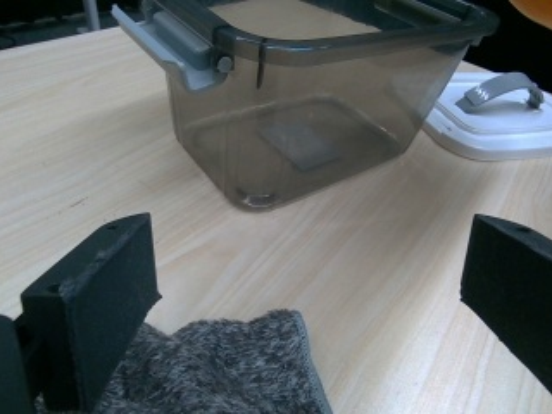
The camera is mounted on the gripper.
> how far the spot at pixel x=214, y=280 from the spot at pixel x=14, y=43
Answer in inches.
80.1 inches.
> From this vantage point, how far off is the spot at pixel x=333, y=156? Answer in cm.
27.5 centimeters.
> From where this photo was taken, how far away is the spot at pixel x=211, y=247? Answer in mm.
246 millimeters.
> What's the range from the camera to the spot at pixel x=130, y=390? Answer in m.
0.149 meters.
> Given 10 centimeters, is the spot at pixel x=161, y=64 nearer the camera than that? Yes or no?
No.
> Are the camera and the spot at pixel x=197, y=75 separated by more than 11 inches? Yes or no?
No.
